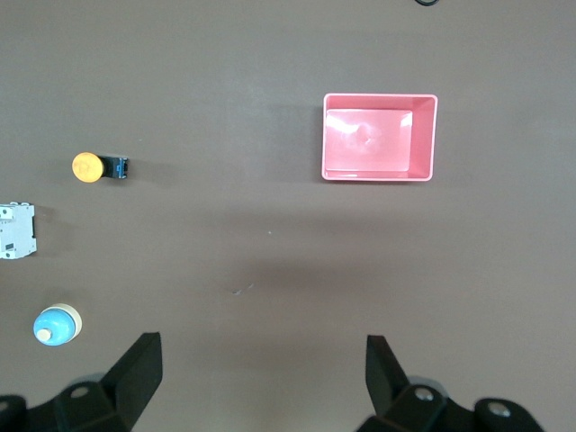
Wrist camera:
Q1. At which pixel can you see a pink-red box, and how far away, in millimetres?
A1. (x=380, y=96), 447 millimetres

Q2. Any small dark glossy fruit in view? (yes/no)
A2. no

